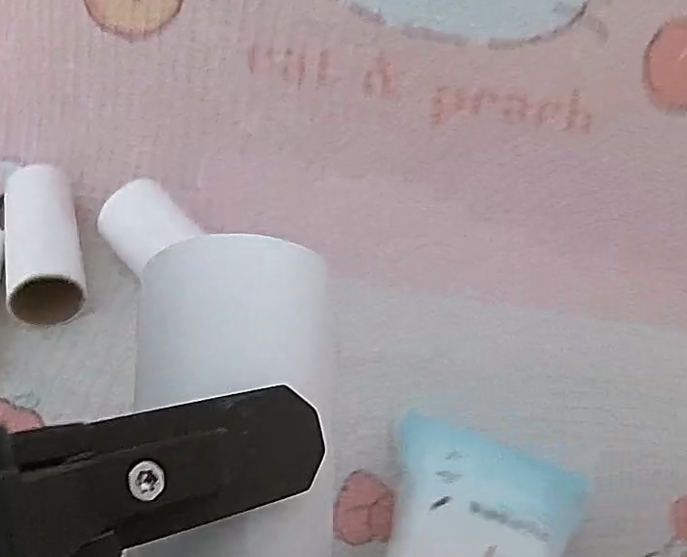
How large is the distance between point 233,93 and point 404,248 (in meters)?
0.148

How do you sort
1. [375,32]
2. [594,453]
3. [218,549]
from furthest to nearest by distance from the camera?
[375,32] → [594,453] → [218,549]

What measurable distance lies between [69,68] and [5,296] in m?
0.174

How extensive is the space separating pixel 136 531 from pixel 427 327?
11.15 inches

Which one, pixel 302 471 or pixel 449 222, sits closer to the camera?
pixel 302 471

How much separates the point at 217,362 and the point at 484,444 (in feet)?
0.614

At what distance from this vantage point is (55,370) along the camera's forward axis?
0.288m

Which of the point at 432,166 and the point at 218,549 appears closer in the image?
the point at 218,549

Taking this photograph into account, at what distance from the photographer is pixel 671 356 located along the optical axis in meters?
0.359

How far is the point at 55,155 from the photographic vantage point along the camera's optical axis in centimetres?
39.2

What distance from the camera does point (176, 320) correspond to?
103 millimetres

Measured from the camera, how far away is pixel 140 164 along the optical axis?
388mm

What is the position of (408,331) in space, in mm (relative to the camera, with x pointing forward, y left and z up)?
(339, -37, -29)

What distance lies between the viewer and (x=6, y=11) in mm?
363

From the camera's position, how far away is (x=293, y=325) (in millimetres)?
108

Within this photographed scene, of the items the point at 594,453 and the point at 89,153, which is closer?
the point at 594,453

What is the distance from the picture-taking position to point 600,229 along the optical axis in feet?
1.289

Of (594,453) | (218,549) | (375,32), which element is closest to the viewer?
(218,549)

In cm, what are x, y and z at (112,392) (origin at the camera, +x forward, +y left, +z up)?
(28.5, 11.7, -5.6)

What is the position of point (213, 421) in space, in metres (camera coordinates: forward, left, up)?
(0.084, 0.019, -0.021)

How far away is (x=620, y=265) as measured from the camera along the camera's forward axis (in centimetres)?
39.1

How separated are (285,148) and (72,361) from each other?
0.191m

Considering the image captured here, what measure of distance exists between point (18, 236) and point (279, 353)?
273mm
